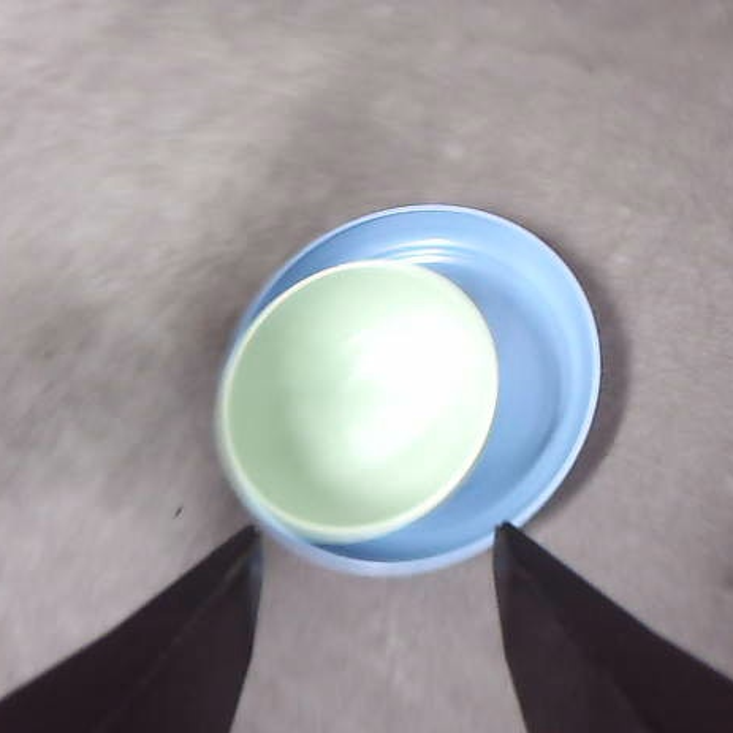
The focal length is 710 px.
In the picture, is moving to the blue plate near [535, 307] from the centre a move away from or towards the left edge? away from
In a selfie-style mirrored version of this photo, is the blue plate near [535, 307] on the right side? no
